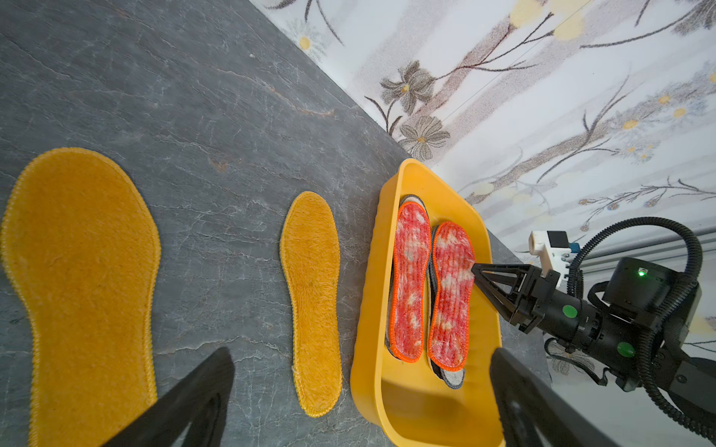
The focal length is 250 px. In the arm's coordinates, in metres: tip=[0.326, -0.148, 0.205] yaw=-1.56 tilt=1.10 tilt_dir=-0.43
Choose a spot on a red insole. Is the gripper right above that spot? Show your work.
Red insole: at (453, 255)
Spot straight below the gripper: (230, 358)
Gap right in the image ~ 0.314 m
Gap up in the image ~ 0.148 m
Image right, in the arm's axes = (cos(yaw), sin(yaw)) = (cos(-1.56), sin(-1.56)) = (0.011, -1.000)
Image up, in the arm's axes = (-sin(yaw), cos(yaw)) = (1.000, 0.011)
Move = gap right * image right + gap up * image up = 0.314 * (0.011, -1.000) + 0.148 * (1.000, 0.011) = (0.151, -0.312) m
New position = tip + move = (0.326, -0.148) + (0.151, -0.312) = (0.477, -0.460) m
Length of the move = sqrt(0.151**2 + (-0.312)**2) = 0.347 m
Lined up (within 0.02 m)? 0.347 >= 0.02, so no
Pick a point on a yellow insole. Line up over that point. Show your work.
Yellow insole: at (309, 238)
Spot straight below the gripper: (230, 358)
Gap right in the image ~ 0.062 m
Gap up in the image ~ 0.124 m
Image right, in the arm's axes = (cos(yaw), sin(yaw)) = (cos(-1.56), sin(-1.56)) = (0.011, -1.000)
Image up, in the arm's axes = (-sin(yaw), cos(yaw)) = (1.000, 0.011)
Move = gap right * image right + gap up * image up = 0.062 * (0.011, -1.000) + 0.124 * (1.000, 0.011) = (0.125, -0.061) m
New position = tip + move = (0.326, -0.148) + (0.125, -0.061) = (0.451, -0.209) m
Length of the move = sqrt(0.125**2 + (-0.061)**2) = 0.139 m
Already lined up (within 0.02 m)? 0.139 >= 0.02, so no
